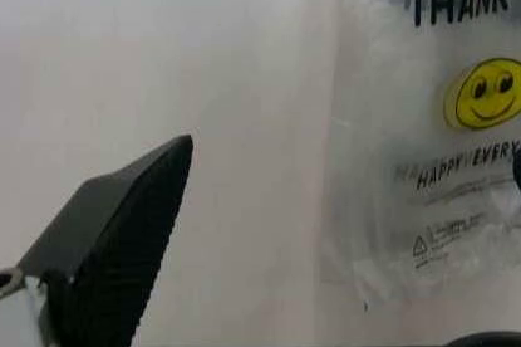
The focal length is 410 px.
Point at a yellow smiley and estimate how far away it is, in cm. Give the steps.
Position in the image: (499, 87)
Endpoints: (474, 67), (502, 122)
Size in the image = sqrt((502 - 474)^2 + (122 - 67)^2) = 62 px
Real size: about 6.9 cm
Distance from the camera = focal length * real size / size in the image = 410 * 6.9 / 62 = 45.6 cm
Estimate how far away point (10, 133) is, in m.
0.455
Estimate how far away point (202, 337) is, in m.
0.564
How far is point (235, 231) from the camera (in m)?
0.522
